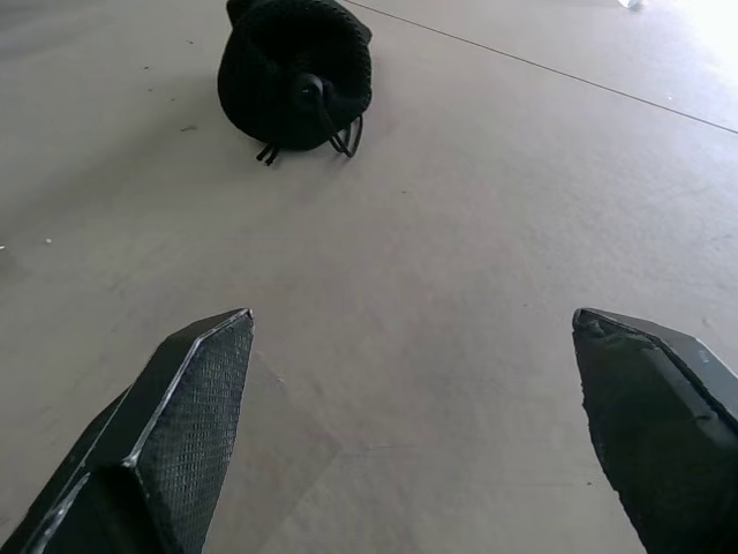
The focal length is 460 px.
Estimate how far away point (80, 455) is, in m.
0.057
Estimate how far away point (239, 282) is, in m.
0.173
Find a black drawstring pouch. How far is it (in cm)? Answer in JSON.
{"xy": [295, 66], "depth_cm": 20.9}
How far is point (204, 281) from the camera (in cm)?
17.2
